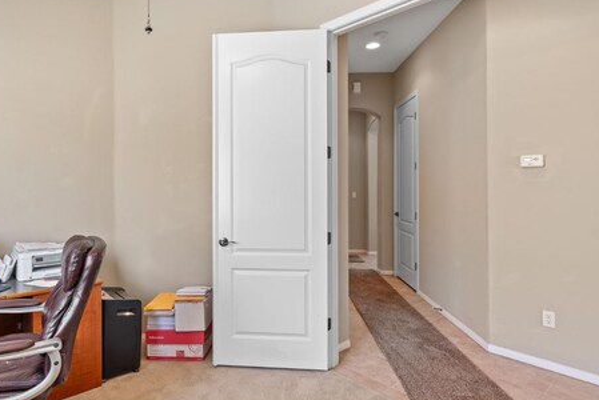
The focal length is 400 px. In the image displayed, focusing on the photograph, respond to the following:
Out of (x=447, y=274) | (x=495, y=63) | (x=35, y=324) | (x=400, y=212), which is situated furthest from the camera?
(x=400, y=212)

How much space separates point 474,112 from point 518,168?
63 cm

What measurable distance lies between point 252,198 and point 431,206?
2394 mm

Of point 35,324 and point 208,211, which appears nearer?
point 35,324

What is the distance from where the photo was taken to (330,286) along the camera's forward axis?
9.28 feet

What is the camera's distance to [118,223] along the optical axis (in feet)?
10.7

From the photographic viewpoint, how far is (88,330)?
2423mm

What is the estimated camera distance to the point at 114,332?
2.61 meters

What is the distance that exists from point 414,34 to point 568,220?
2470 millimetres

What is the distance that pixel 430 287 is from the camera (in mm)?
4536

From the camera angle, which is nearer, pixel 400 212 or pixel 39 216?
pixel 39 216

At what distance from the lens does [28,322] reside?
221cm

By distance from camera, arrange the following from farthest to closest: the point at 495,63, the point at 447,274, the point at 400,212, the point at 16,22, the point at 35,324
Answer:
the point at 400,212 → the point at 447,274 → the point at 495,63 → the point at 16,22 → the point at 35,324

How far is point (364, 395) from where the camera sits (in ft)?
8.35

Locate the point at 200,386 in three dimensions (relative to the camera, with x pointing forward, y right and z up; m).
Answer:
(2.55, -0.64, -1.18)

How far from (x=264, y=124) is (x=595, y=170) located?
7.05 feet

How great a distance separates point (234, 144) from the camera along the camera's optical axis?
2.79 metres

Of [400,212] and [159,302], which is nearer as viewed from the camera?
[159,302]

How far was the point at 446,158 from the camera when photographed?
159 inches

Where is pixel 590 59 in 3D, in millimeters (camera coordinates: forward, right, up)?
(2736, 1846, 909)

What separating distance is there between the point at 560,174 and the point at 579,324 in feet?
3.27

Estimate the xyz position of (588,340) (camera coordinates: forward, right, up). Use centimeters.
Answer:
(284, 185, -90)

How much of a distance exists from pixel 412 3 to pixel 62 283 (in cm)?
241
